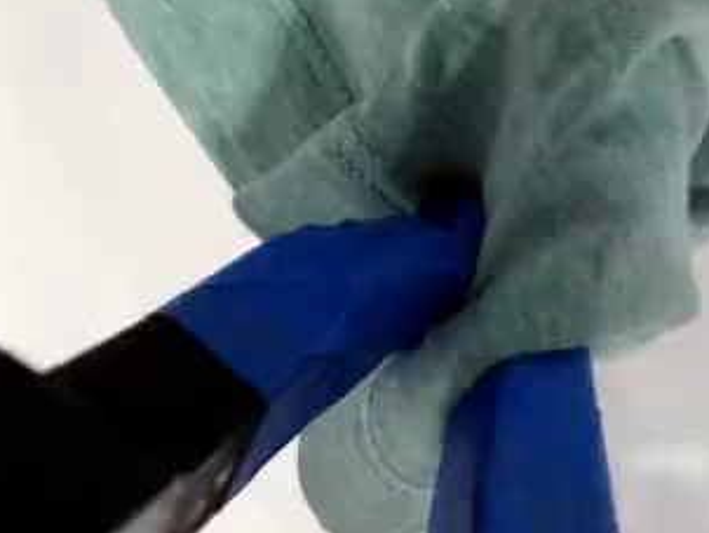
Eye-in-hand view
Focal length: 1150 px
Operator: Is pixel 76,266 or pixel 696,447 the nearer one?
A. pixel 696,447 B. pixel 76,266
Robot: A
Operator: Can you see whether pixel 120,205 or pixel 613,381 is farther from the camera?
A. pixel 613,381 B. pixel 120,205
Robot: B
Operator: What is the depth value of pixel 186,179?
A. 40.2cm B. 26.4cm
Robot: B
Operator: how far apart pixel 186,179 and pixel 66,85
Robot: 3.4cm
